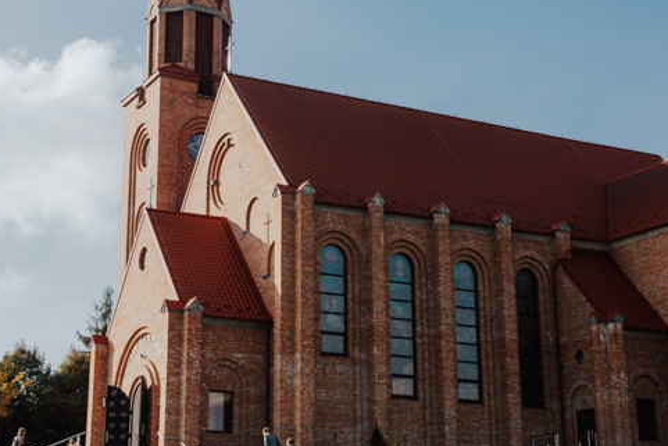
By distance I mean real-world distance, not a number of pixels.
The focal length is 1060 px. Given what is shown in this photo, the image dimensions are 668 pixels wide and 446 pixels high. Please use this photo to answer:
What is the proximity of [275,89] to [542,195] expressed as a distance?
11.0 metres

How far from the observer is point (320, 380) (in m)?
33.0

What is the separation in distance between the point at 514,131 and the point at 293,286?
622 inches

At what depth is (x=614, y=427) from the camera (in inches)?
1366

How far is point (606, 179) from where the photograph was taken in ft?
145

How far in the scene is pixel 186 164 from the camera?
44054 mm

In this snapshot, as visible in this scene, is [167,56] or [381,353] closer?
[381,353]

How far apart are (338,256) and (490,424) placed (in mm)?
7584

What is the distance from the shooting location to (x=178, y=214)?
37.8m

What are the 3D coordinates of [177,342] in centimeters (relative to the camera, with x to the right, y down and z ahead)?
(-475, 361, 3235)

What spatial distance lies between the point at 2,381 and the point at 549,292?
29103 millimetres

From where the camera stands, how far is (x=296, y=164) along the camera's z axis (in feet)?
117

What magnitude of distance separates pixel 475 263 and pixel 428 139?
6.08 metres

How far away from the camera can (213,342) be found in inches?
1299

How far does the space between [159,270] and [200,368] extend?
4.50 meters

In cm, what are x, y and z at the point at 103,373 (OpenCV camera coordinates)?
(-819, 532, 3799)

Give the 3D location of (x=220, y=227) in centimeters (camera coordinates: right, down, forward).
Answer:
(-404, 14, 3774)

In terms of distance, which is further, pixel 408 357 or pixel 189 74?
pixel 189 74

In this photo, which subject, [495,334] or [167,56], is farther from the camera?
[167,56]

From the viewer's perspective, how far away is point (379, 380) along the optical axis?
33.4 meters

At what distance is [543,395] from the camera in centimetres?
3724
